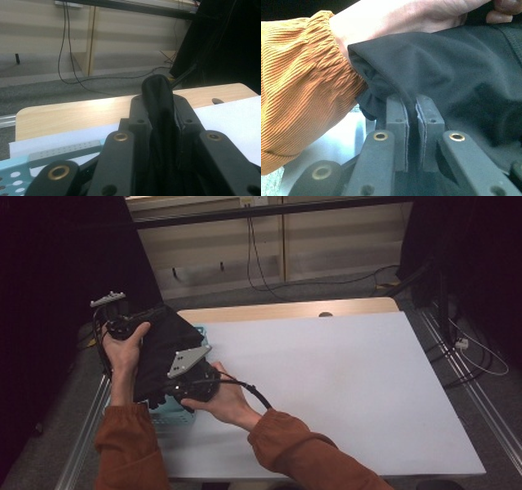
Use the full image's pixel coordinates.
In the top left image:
Find the distance between pixel [181, 21] and the camera. (Unit: inches)

64.9

Say whether pixel [155, 155] is located less than 4.2 in from the camera that shot this. Answer yes or no.

yes

What's the straight distance from pixel [45, 15] over to pixel [181, 21]? (Unit: inches)

45.7

